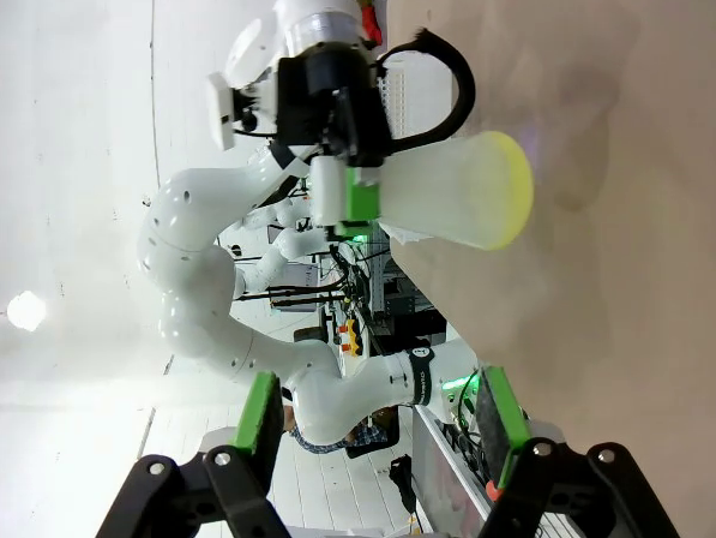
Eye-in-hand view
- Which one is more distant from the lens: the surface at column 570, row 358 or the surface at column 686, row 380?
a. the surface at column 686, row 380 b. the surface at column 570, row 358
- b.
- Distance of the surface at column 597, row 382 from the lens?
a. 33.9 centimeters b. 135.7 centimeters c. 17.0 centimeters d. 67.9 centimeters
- a.
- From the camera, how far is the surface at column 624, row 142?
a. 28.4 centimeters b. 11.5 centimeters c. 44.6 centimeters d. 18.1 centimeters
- a.
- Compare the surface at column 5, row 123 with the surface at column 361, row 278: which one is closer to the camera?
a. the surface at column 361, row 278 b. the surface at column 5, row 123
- a.
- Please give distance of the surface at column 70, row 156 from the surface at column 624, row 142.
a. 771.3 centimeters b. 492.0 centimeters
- b.
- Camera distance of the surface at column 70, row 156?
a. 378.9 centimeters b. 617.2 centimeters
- a.
